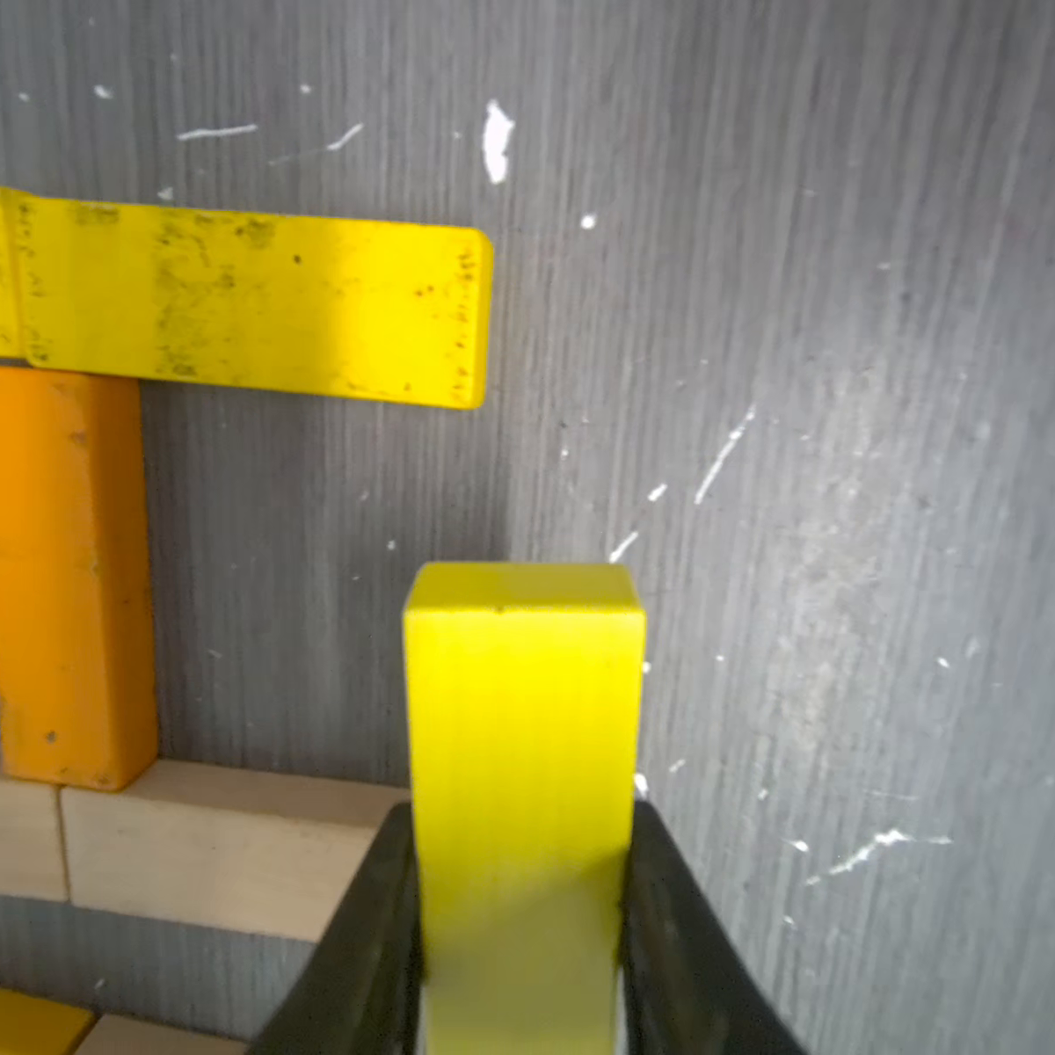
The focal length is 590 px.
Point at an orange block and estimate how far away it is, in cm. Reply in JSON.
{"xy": [64, 577], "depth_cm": 12.4}
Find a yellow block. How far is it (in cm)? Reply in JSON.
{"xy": [526, 713], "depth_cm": 7.4}
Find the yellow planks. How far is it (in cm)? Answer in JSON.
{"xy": [64, 293], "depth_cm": 11.3}
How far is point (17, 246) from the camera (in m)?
0.112
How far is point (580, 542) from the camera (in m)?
0.125
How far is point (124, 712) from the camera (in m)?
0.132
